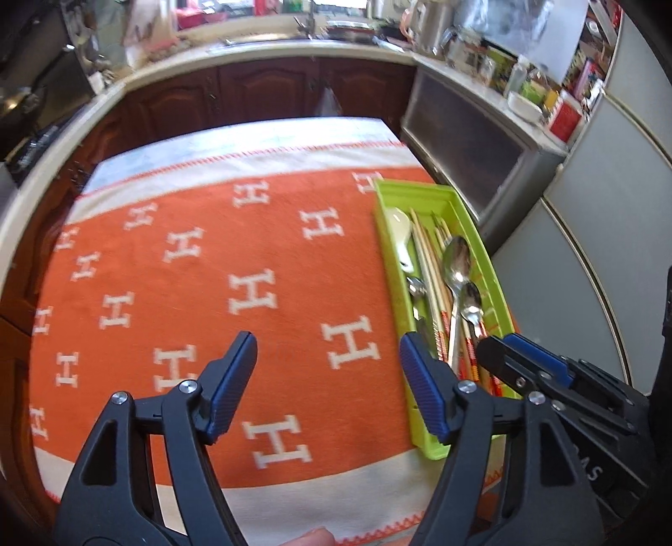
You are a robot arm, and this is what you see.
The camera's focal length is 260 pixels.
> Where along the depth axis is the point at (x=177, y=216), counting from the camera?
about 30.7 cm
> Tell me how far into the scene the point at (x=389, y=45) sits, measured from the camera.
about 82.3 cm
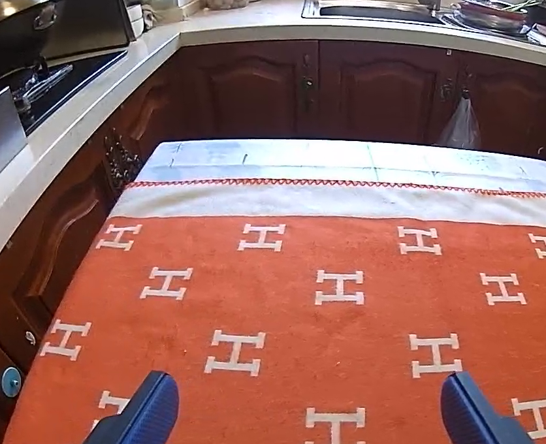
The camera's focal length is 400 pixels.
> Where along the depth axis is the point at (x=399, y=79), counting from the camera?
about 97.1 cm
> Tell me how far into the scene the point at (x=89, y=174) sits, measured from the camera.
about 60.5 cm
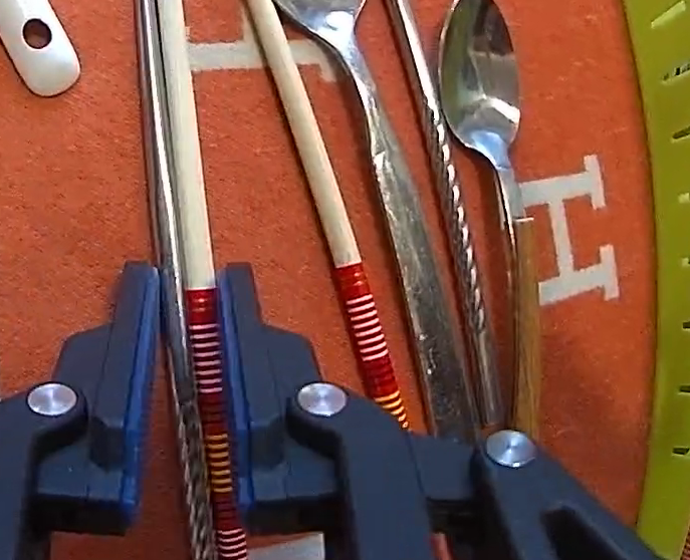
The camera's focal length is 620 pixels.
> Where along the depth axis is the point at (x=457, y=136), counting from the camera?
about 16.1 cm
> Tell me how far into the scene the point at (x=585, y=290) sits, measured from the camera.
about 18.2 cm
